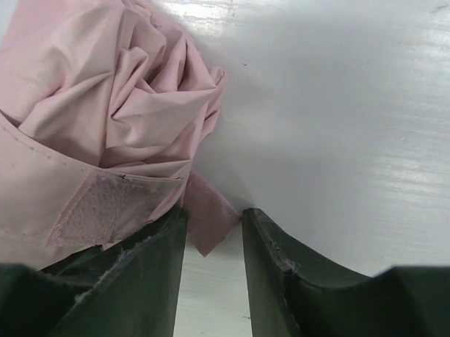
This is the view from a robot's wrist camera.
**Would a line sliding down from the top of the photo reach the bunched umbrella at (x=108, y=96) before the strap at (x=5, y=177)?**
yes

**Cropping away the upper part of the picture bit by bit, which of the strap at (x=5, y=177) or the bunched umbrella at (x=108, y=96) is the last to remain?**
the strap

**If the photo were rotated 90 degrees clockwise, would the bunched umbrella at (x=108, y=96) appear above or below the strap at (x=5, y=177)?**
below

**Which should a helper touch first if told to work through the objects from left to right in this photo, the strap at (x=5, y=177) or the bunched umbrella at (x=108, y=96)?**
the strap

